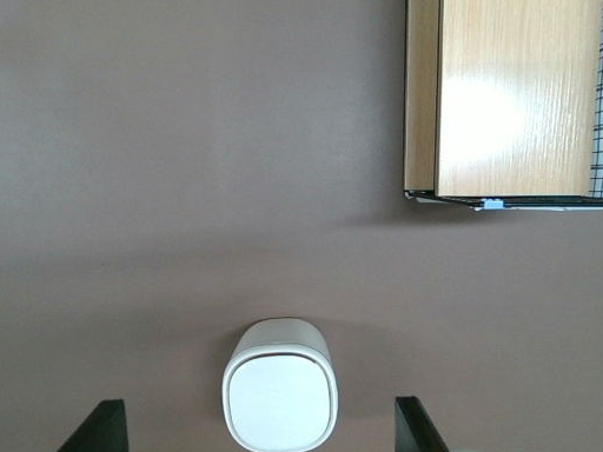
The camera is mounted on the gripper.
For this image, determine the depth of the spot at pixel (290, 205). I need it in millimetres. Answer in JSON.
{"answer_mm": 618}

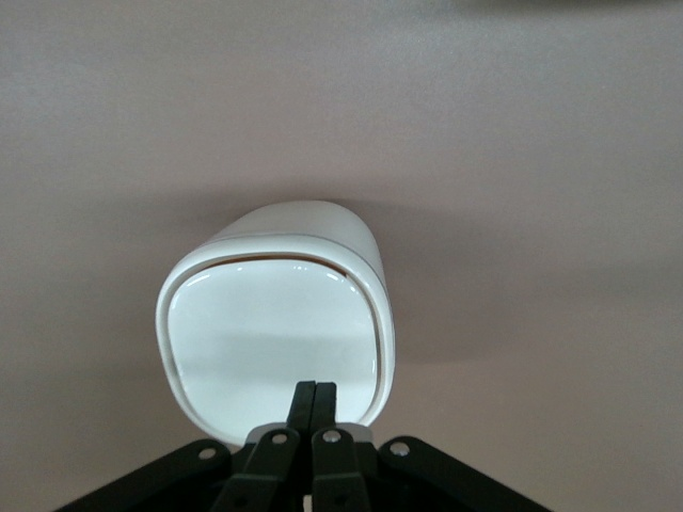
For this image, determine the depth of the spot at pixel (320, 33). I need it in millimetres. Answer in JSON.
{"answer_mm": 285}

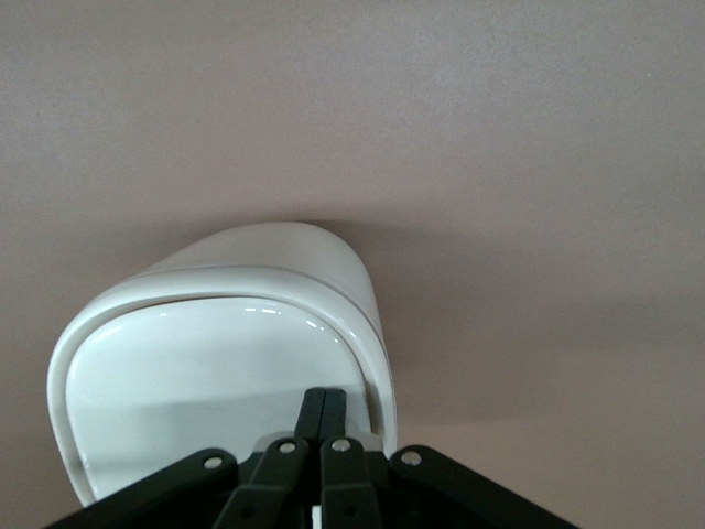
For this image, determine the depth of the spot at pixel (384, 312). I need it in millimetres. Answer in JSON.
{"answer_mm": 279}

